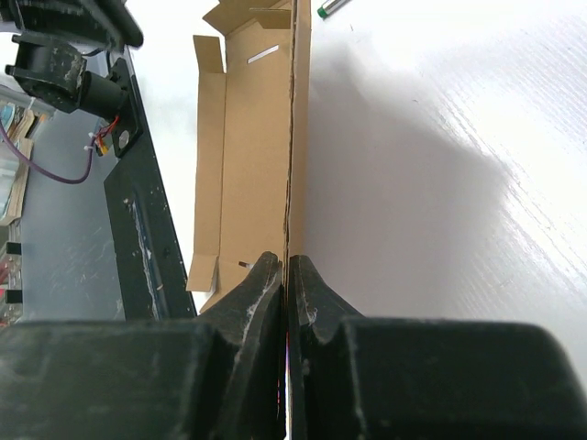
[request] ok so the spot at pixel (x=391, y=148) and the spot at pixel (x=566, y=331), which one is further away from the camera in this shot
Reply in plain English.
[reply] Ranking the spot at pixel (x=391, y=148) and the spot at pixel (x=566, y=331) by depth, the farther comes out as the spot at pixel (x=391, y=148).
[request] ok so the spot at pixel (x=116, y=201) and the spot at pixel (x=448, y=111), which one is further away from the camera in this shot
Reply in plain English.
[reply] Ranking the spot at pixel (x=116, y=201) and the spot at pixel (x=448, y=111) by depth, the farther comes out as the spot at pixel (x=116, y=201).
[request] ok so the spot at pixel (x=562, y=146) and the spot at pixel (x=140, y=85), which one is further away from the camera in this shot
Reply in plain English.
[reply] Ranking the spot at pixel (x=562, y=146) and the spot at pixel (x=140, y=85) by depth, the farther comes out as the spot at pixel (x=140, y=85).
[request] Give me the range from the camera to the spot at pixel (x=365, y=207). Answer in meters. Reply in plain English.
[reply] The z-distance from the camera to the spot at pixel (x=365, y=207) is 0.292m.
[request] Could you tell me how far apart the spot at pixel (x=140, y=85) and the spot at pixel (x=365, y=207) really are? Answer in meters. Reply in plain English.
[reply] The spot at pixel (x=140, y=85) and the spot at pixel (x=365, y=207) sit about 0.472m from each other.
[request] Give me the direct distance from the spot at pixel (x=566, y=331) to the spot at pixel (x=448, y=111). Answer in meters. Reply in plain English.
[reply] Going straight from the spot at pixel (x=566, y=331) to the spot at pixel (x=448, y=111) covers 0.161m.
